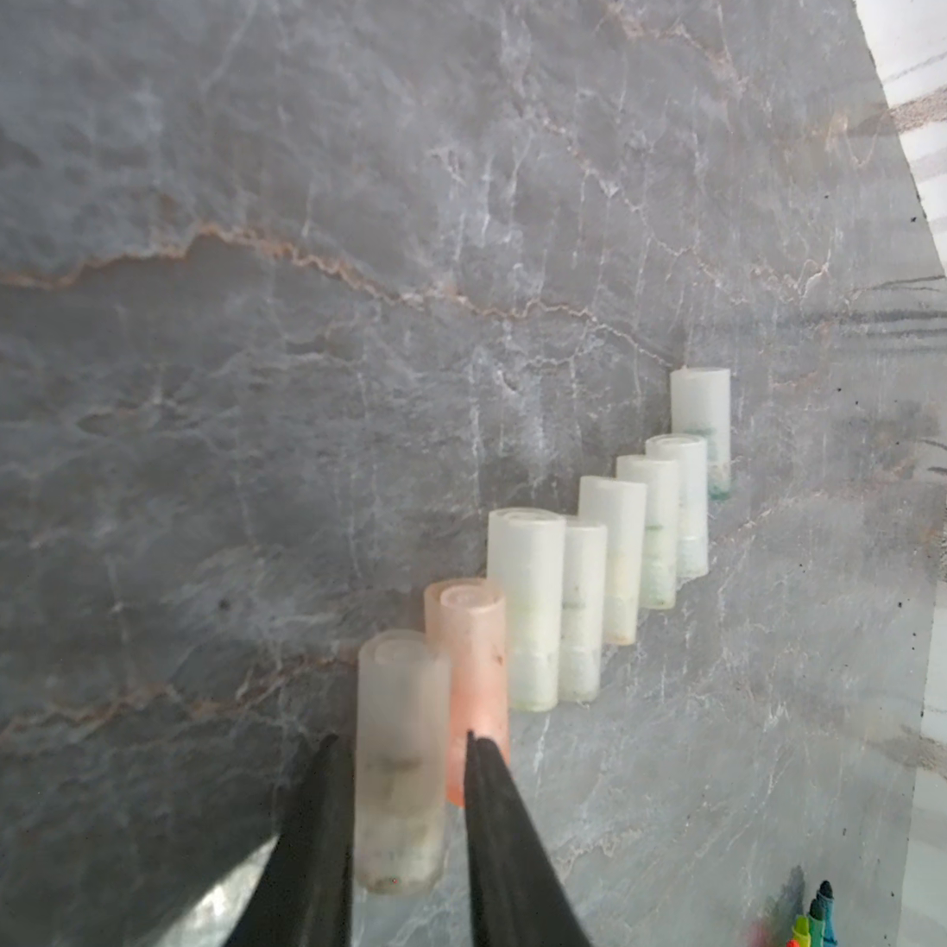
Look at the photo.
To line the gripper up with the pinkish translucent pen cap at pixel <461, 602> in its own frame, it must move 1.5 centimeters up.
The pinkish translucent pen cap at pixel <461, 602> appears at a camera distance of 10.5 centimeters.
